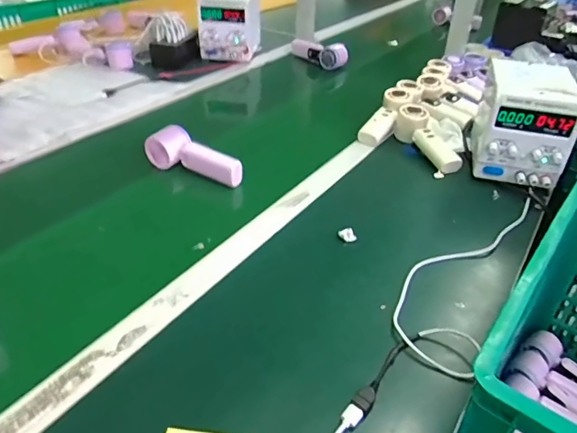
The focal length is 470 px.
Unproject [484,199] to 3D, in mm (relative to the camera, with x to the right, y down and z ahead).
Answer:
(315, -27, 749)

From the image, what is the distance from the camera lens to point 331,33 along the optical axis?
8.218ft

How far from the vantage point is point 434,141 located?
0.812 metres

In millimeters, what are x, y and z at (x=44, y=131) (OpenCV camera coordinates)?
(-431, -151, 852)

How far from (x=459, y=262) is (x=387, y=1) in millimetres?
2020

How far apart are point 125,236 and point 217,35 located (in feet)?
2.082

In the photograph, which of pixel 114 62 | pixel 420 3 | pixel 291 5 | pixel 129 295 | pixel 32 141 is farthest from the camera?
pixel 420 3

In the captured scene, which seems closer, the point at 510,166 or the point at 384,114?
the point at 510,166

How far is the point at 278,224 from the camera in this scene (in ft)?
2.181

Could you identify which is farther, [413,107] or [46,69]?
[46,69]

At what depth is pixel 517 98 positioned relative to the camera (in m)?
0.674

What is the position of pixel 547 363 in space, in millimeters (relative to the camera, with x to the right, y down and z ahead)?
(429, 243, 773)

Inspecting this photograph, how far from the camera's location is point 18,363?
0.612 m

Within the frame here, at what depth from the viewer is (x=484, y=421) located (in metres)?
0.426

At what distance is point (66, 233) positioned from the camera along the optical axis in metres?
0.708

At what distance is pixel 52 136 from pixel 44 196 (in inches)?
6.86

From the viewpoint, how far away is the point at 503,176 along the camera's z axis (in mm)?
743

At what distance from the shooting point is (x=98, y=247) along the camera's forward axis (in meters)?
0.721

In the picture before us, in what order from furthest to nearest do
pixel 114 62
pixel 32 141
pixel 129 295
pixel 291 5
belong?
pixel 291 5, pixel 114 62, pixel 32 141, pixel 129 295

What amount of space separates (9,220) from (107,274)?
0.150 m

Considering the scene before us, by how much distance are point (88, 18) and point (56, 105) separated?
57.2 centimetres

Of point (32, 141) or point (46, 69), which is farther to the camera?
point (46, 69)

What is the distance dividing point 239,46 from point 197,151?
0.526m
